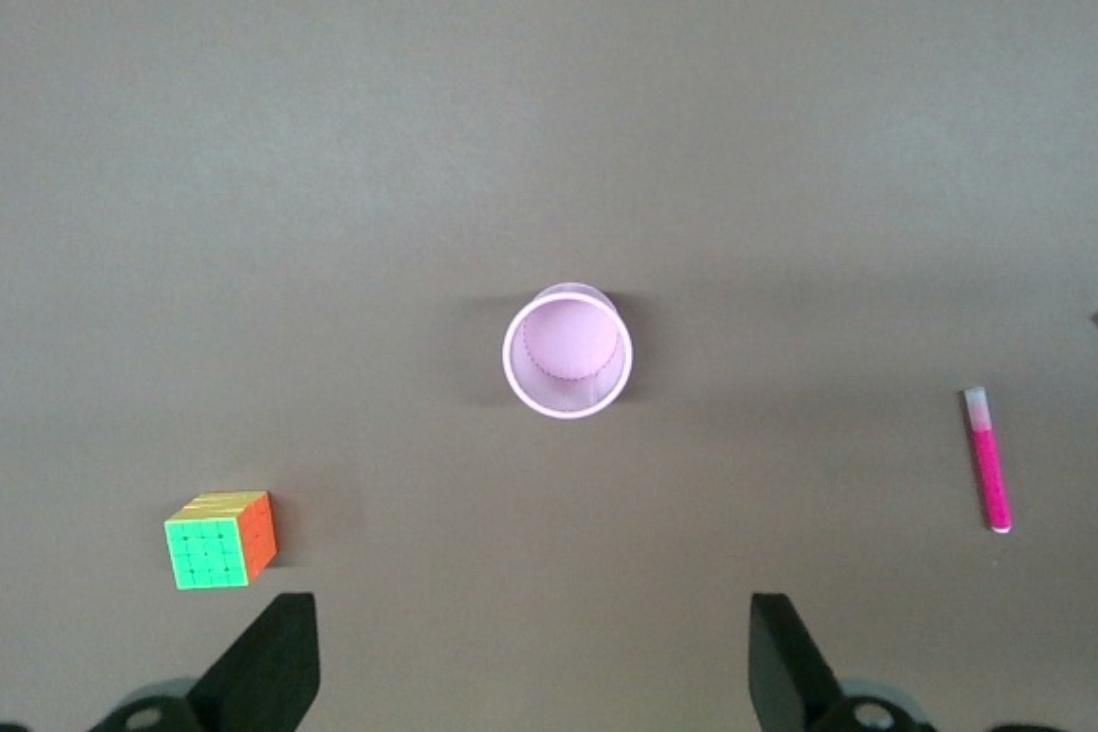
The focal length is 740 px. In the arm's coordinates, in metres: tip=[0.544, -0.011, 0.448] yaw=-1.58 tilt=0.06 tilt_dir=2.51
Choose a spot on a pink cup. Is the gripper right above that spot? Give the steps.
Pink cup: at (567, 349)
Spot straight below the gripper: (586, 365)
Error right in the image ≈ -0.015 m
Error up in the image ≈ 0.014 m
Image right, in the arm's axes = (cos(yaw), sin(yaw)) = (cos(-1.58), sin(-1.58)) = (-0.009, -1.000)
Image up, in the arm's axes = (-sin(yaw), cos(yaw)) = (1.000, -0.009)
Move = error right × image right + error up × image up = -0.015 × (-0.009, -1.000) + 0.014 × (1.000, -0.009) = (0.014, 0.015) m
New position = tip + move = (0.544, -0.011) + (0.014, 0.015) = (0.558, 0.004) m
Distance to move = √(0.014² + 0.015²) = 0.021 m
Lined up (within 0.02 m)? 0.021 ≥ 0.02, so no
